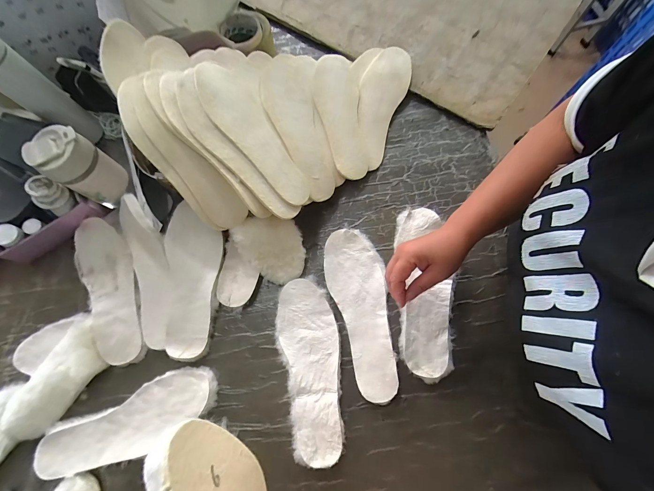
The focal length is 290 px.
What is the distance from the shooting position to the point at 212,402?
0.461 metres

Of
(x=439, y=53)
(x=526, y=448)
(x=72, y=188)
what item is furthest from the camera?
(x=439, y=53)

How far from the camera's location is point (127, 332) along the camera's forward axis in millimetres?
498

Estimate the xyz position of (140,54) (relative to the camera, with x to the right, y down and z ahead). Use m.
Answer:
(-0.298, -0.306, 0.469)

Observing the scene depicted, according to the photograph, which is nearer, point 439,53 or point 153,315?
point 153,315

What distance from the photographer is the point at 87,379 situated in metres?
0.471

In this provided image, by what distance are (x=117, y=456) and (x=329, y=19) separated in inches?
35.29

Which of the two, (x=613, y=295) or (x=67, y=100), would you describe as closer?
(x=613, y=295)

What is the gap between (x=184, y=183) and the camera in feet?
1.487

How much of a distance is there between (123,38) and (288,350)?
21.87 inches

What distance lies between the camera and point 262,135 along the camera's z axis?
481 millimetres

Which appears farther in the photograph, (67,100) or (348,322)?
(67,100)

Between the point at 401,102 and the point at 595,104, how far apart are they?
367 mm

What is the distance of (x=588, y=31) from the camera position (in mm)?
1428

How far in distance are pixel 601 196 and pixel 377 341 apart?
0.335m

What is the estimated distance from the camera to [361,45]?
2.095 ft

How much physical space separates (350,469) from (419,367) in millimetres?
182

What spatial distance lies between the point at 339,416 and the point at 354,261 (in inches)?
9.52

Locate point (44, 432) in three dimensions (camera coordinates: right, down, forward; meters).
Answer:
(-0.440, 0.291, 0.457)

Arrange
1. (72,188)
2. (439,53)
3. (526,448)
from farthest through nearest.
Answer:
(439,53) → (72,188) → (526,448)

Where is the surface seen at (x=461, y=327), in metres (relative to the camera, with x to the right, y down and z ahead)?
(0.220, 0.135, 0.480)

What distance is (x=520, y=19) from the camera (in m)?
0.650

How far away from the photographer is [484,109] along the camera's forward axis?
0.572m
